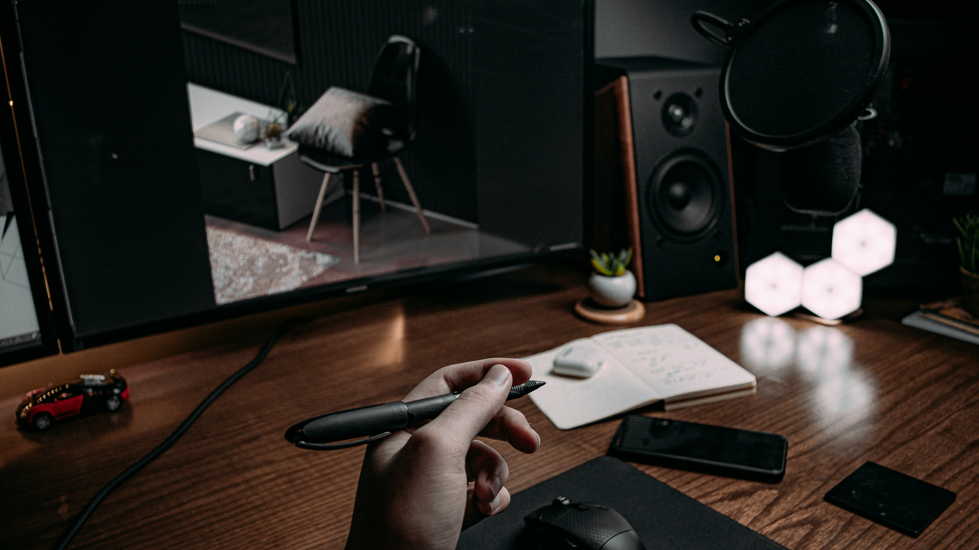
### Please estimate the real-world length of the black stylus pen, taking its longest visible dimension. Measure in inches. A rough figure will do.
6 in

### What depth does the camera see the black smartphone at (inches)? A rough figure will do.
32 in

